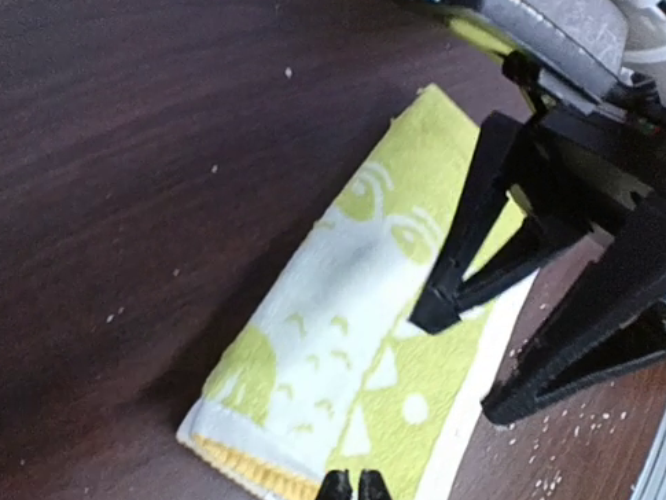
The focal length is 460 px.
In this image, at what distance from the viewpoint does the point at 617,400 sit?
321 millimetres

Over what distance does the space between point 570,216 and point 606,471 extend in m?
0.257

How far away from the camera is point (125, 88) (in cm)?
19.6

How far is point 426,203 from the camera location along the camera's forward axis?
0.820ft

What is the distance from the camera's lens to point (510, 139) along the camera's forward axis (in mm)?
142

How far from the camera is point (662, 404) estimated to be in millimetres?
364

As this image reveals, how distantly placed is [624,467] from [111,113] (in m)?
0.437

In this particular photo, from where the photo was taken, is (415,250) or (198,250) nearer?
(198,250)

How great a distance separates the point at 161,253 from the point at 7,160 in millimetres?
80

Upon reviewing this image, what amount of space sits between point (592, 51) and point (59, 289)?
187 mm

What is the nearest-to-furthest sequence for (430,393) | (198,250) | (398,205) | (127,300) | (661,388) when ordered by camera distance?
1. (127,300)
2. (198,250)
3. (430,393)
4. (398,205)
5. (661,388)

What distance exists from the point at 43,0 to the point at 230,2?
10.8 centimetres

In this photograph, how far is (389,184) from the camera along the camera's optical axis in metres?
0.239

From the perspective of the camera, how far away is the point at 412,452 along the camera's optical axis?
19.9 cm

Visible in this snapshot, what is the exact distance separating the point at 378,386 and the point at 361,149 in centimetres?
13.1

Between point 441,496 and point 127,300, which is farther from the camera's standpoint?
point 441,496

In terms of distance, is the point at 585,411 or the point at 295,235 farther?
the point at 585,411

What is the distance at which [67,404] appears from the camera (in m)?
0.148

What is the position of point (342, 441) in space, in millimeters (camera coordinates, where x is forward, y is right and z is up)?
(182, 4, -80)

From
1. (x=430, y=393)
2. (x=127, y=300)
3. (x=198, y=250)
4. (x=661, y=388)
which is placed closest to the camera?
(x=127, y=300)

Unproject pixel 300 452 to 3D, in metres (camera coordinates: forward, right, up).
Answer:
(0.168, -0.013, -0.079)

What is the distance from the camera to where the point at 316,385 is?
0.602ft

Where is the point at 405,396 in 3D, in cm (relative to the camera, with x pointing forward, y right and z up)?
(20.6, 3.4, -6.8)
